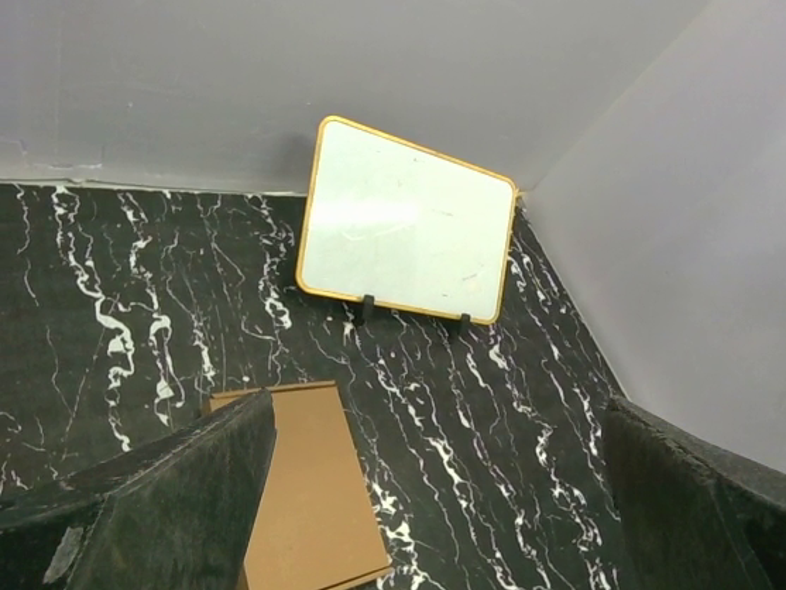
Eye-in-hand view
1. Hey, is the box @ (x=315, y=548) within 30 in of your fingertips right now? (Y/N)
Y
